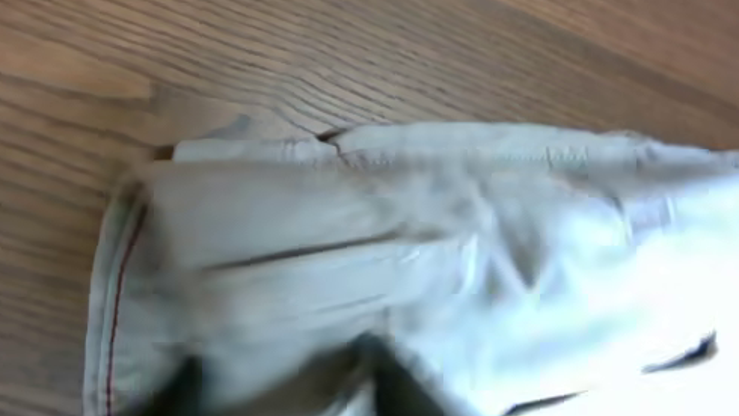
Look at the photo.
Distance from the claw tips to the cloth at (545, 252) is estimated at 0.15 meters.
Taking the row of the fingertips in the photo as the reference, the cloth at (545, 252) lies above it.
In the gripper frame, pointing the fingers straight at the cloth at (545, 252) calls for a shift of 0.10 meters to the right and 0.05 meters down.
